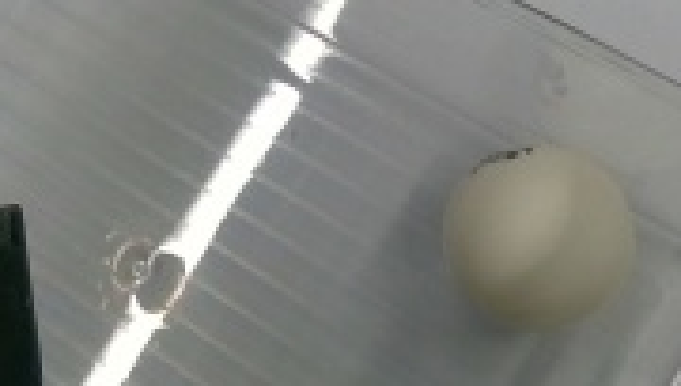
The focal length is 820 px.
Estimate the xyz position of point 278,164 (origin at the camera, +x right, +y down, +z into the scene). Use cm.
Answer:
(-1.6, -0.8, 21.6)

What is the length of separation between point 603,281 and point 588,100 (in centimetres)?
5.8

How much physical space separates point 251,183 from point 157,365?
0.053 meters

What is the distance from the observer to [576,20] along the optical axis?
0.681 feet

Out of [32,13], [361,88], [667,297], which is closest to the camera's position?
[667,297]

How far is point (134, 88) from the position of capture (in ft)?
0.744

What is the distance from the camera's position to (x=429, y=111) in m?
0.211

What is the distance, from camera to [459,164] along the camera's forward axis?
20.8cm

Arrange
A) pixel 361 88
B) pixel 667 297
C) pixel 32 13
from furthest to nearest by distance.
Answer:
pixel 32 13, pixel 361 88, pixel 667 297

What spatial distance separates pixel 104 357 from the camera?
0.217 meters

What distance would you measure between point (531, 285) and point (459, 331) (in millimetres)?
42

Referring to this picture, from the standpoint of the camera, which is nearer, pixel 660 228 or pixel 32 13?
pixel 660 228

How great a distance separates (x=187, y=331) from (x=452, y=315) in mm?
68

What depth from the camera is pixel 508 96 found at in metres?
0.208

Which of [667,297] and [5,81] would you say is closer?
[667,297]

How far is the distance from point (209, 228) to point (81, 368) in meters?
0.050

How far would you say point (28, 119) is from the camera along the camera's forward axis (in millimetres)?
231

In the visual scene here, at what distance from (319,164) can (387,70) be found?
31mm

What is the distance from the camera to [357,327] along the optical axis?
0.677 ft

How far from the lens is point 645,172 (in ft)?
0.654

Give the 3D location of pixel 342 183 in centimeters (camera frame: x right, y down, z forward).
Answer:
(0.1, -0.3, 21.2)

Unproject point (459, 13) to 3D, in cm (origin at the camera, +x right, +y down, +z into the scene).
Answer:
(3.1, -4.7, 21.3)
